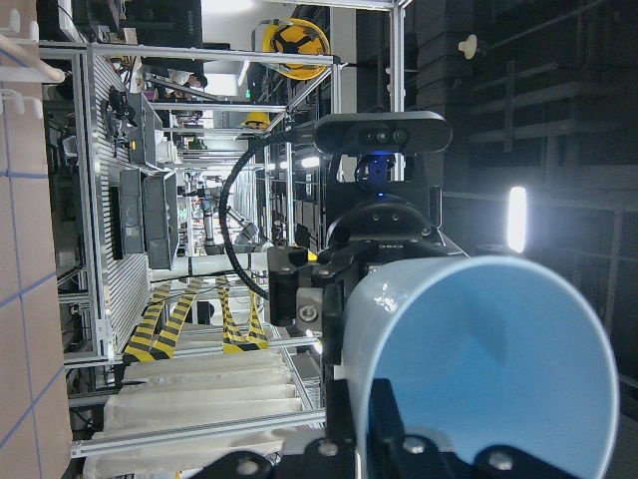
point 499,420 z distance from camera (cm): 18
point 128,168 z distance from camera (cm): 206
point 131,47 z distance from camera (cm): 170
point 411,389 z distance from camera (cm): 20
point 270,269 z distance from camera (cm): 22
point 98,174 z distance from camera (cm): 170
